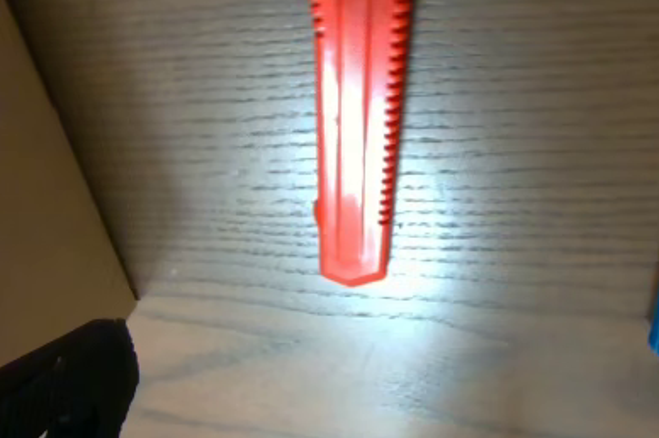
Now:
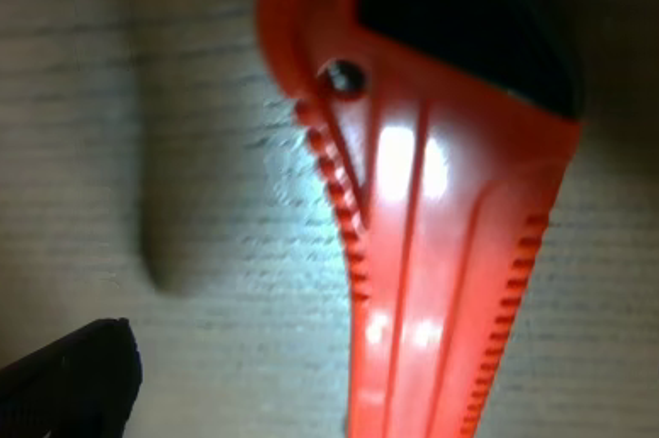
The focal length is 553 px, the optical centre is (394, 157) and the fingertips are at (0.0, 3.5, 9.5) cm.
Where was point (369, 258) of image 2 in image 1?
[322, 5]
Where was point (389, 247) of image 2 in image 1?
out of view
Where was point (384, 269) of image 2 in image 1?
[330, 10]
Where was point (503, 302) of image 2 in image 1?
[394, 30]
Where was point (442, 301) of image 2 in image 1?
[361, 29]
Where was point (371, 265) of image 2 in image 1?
[323, 10]
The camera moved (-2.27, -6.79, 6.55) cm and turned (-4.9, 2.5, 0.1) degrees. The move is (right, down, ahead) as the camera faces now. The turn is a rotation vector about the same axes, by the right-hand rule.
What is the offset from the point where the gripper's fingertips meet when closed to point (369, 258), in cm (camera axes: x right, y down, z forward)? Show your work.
In image 1: (322, 5)
Lens distortion: small
With the camera's turn undone = (322, 5) rotated by (4.9, -2.5, -0.1) degrees = (295, -48)
Parallax in y = -48 - 258 = -306 px
Pixels from centre = -48 - 157 = -205 px
Depth = (focal length * move down - pixels from centre * move ahead) / parallax = (553 * (-6.79) - (-205) * 6.55) / (-306) = (-3754.87 - (-1342.75)) / (-306) = -2412.12 / (-306) = 7.9 cm
Right of the camera = (x - centre x) * depth / focal length = (369 - 394) * 7.9 / 553 = -0.4 cm
Down from the camera = (y - centre y) * depth / focal length = (258 - 157) * 7.9 / 553 = 1.4 cm
Offset = (right, down, depth) - fingertips = (-0.4, 1.4, 7.9) - (0.0, 3.5, 9.5) = (-0.4, -2.1, -1.6) cm
Between the fingers? no
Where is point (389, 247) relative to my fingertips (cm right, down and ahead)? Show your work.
In image 1: out of view, so can't triangulate
Depth by eye ≈ 7.5 cm
Right of the camera = (x - centre x) * depth / focal length = (389 - 394) * 7.5 / 553 = -0.1 cm
Down from the camera = (y - centre y) * depth / focal length = (247 - 157) * 7.5 / 553 = 1.2 cm
Offset = (right, down, depth) - fingertips = (-0.1, 1.2, 7.5) - (0.0, 3.5, 9.5) = (-0.1, -2.3, -2.0) cm
Between the fingers? no
